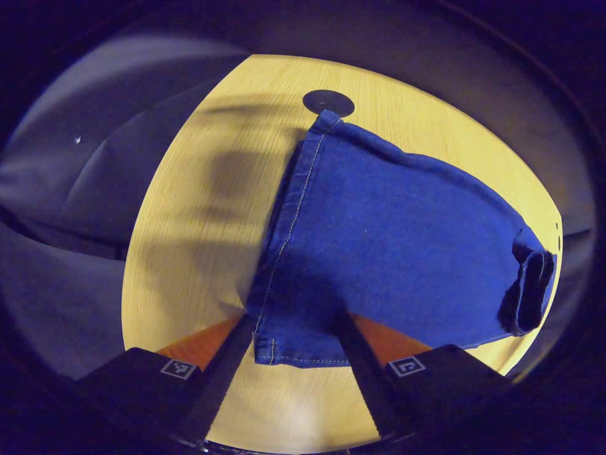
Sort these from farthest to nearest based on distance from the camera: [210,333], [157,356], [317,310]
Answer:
1. [317,310]
2. [210,333]
3. [157,356]

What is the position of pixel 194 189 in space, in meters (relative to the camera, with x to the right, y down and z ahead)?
(-0.092, -0.038, 0.153)

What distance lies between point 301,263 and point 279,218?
0.137 feet

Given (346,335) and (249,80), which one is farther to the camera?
(249,80)

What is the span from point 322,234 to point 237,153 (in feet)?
0.357

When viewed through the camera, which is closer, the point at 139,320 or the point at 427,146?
the point at 139,320

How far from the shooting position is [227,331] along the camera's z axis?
0.111 meters

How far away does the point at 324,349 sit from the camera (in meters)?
0.133

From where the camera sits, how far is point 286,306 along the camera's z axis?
14.0cm

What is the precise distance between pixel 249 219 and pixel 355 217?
0.275ft

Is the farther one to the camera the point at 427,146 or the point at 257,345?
the point at 427,146

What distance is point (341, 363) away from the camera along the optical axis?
130 millimetres

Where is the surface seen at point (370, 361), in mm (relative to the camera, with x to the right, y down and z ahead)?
(36, 78, 78)

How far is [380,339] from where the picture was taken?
0.099 meters

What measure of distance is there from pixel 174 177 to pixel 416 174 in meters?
0.227

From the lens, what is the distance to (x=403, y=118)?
0.601 ft

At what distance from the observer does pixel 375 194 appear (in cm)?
16.0

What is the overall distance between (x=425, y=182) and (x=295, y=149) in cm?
12.9

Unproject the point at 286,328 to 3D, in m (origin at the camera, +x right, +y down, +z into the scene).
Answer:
(-0.011, 0.087, 0.136)

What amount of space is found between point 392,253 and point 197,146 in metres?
0.206

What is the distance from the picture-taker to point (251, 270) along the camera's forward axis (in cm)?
14.8

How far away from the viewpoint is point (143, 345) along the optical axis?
12.4 cm

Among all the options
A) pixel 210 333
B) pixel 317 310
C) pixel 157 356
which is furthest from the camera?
pixel 317 310
